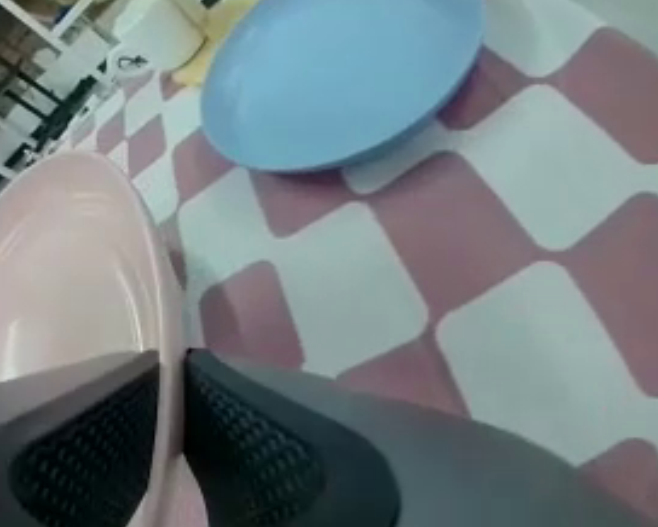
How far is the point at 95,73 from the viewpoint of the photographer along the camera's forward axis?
162.6 centimetres

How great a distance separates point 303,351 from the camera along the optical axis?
227mm

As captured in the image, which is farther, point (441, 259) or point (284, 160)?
point (284, 160)

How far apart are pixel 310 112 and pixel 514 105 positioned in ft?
0.490

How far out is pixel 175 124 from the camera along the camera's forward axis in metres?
0.364

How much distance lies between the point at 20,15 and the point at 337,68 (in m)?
2.069

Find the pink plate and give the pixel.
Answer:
(37,296)

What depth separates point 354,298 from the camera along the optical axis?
0.745ft

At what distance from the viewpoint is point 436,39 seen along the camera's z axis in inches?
10.04

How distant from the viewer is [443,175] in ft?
0.747

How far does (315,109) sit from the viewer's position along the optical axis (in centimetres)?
28.6

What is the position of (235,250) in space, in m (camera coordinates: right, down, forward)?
(-0.068, -0.009, 0.272)

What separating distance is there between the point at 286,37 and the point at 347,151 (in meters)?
0.165

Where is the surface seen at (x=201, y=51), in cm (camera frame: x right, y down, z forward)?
(-13.9, -25.4, 37.2)

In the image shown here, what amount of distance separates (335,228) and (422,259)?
0.059m

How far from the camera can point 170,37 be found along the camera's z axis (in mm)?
337

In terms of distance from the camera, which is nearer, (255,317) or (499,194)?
(499,194)
